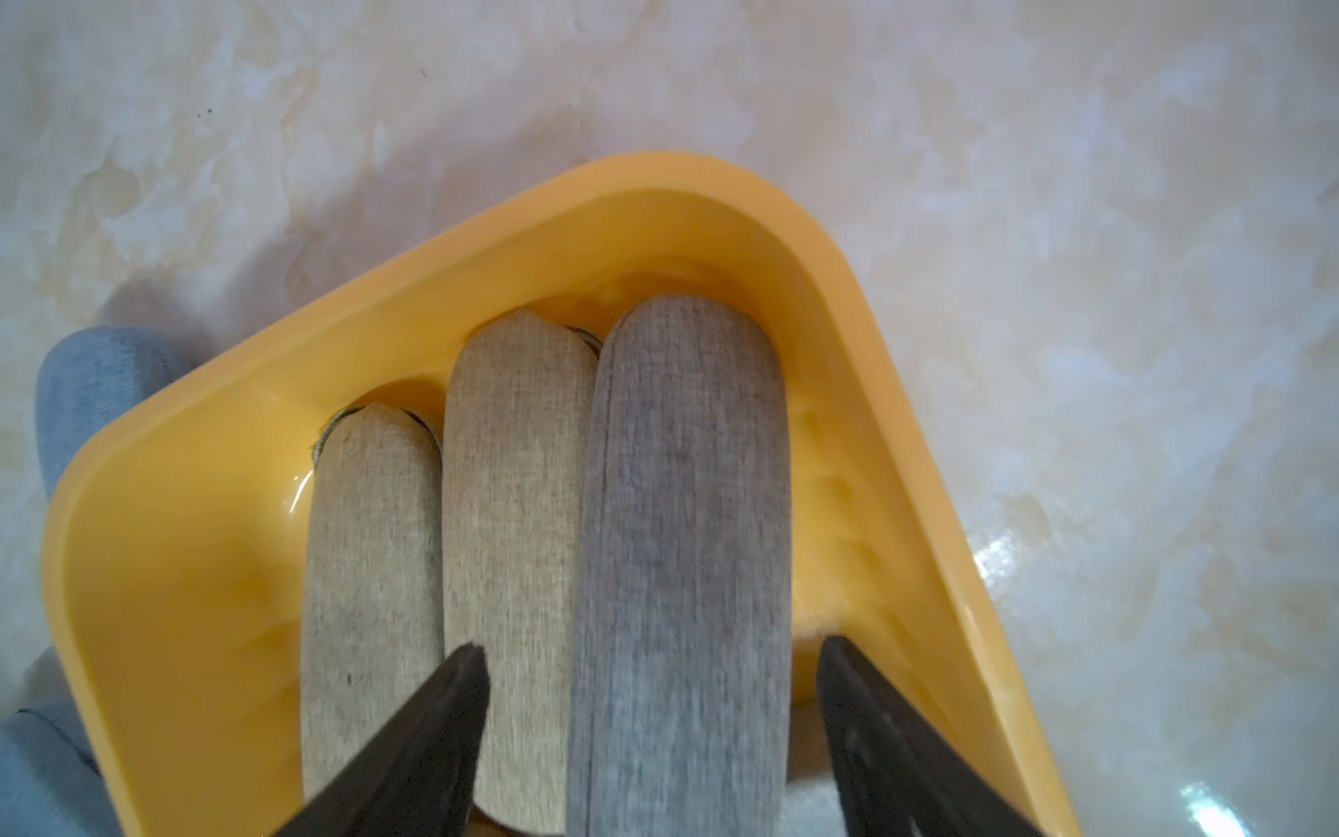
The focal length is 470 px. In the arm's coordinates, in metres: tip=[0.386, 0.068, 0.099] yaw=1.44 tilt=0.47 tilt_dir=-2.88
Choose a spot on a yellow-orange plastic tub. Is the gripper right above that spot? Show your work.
Yellow-orange plastic tub: at (178, 507)
Where the gripper would land: (675, 620)
Gap right in the image ≈ -0.181 m
Gap up in the image ≈ 0.014 m
Image right, in the arm's axes = (cos(yaw), sin(yaw)) = (cos(1.44), sin(1.44)) = (0.130, 0.991)
Image up, in the arm's axes = (-sin(yaw), cos(yaw)) = (-0.991, 0.130)
Move = gap right * image right + gap up * image up = -0.181 * (0.130, 0.991) + 0.014 * (-0.991, 0.130) = (-0.037, -0.178) m
Target = tip + move = (0.386, 0.068) + (-0.037, -0.178) = (0.349, -0.110) m
Length of the move = sqrt((-0.037)^2 + (-0.178)^2) = 0.182 m
Lined up (within 0.02 m)? 0.182 >= 0.02, so no
